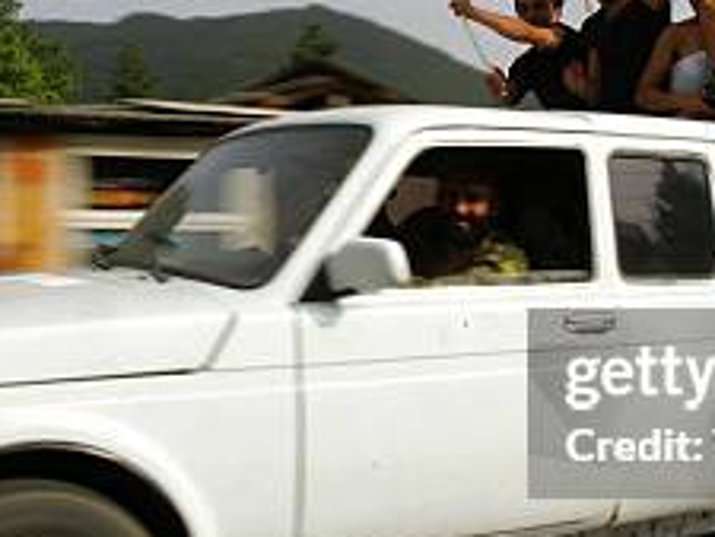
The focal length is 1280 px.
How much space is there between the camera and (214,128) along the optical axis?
1285 cm

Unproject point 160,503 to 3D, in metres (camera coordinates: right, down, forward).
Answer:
(-0.54, 0.64, 3.57)

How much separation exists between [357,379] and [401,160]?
2.33 feet

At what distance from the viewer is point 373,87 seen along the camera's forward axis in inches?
646

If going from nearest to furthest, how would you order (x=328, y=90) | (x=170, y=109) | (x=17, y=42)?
(x=170, y=109), (x=328, y=90), (x=17, y=42)

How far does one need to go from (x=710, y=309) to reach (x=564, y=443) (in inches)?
29.9

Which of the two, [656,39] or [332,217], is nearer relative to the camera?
[332,217]

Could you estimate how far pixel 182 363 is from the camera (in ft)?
11.6

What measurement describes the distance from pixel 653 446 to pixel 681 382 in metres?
0.24

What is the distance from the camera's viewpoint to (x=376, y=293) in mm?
3829

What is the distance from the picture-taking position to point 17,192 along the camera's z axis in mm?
11912

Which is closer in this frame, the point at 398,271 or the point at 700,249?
the point at 398,271

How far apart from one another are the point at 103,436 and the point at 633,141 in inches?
83.4

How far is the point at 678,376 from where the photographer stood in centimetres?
441

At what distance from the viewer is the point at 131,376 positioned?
347 cm

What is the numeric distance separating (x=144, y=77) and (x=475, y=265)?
63145 millimetres

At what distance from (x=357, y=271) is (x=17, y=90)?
36.8 m

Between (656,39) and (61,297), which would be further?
(656,39)

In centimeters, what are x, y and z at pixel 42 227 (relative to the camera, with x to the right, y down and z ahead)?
(-294, -39, 1194)

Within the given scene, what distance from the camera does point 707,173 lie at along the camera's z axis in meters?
4.59

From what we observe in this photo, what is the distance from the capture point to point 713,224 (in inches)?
181

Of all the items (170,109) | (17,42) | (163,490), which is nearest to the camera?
(163,490)

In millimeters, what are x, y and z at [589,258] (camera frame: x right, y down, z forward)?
(779, -35, 4306)
